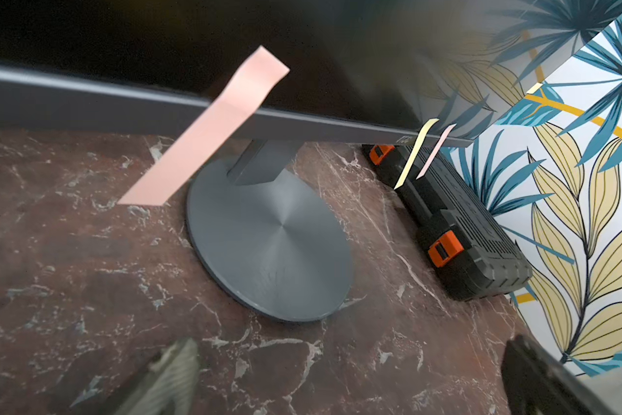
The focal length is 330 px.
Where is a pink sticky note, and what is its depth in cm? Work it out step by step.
Pixel: (259, 74)
Opposite edges: (142, 205), (275, 57)
Size in the image = √((275 − 142)² + (205 − 57)²) = 199 px
True size ≈ 7.5 cm
Distance = focal length × true size / size in the image = 330 × 7.5 / 199 = 12.4 cm
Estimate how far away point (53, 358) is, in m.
0.184
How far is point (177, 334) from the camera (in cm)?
23.4
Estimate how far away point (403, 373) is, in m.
0.352
